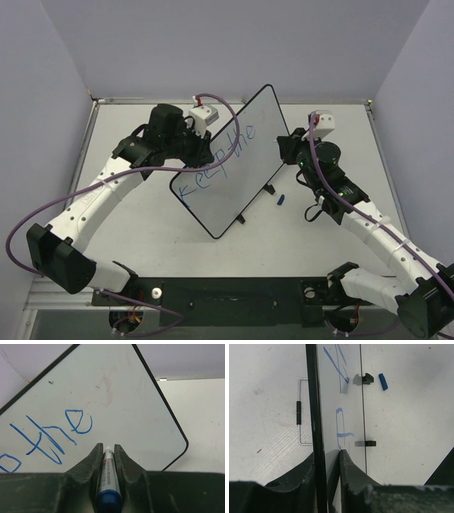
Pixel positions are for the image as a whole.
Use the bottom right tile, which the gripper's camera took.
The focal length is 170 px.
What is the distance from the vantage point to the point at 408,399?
44.0cm

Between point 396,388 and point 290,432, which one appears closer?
point 290,432

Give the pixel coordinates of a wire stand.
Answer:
[298,413]

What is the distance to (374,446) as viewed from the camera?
16.29 inches

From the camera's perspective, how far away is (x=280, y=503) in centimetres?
4.5

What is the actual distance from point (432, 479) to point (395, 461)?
11.1 cm

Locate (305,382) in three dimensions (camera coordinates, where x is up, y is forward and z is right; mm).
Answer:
(106, 392, -84)

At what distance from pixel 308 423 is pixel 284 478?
310 millimetres

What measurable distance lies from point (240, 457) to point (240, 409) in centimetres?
10.3

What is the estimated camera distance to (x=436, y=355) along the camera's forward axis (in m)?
0.465

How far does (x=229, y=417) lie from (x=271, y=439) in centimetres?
9.9

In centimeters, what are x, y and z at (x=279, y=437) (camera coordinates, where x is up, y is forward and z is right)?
(-2.1, 37.3, -13.8)

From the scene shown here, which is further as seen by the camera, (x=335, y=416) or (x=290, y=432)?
(x=290, y=432)

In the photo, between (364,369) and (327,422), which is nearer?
(327,422)

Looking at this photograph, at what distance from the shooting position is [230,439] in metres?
0.354

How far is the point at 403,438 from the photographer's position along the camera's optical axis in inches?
16.91

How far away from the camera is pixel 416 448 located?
0.434 meters

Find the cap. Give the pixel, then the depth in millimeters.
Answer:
(383, 381), 421 millimeters

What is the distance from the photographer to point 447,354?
472mm
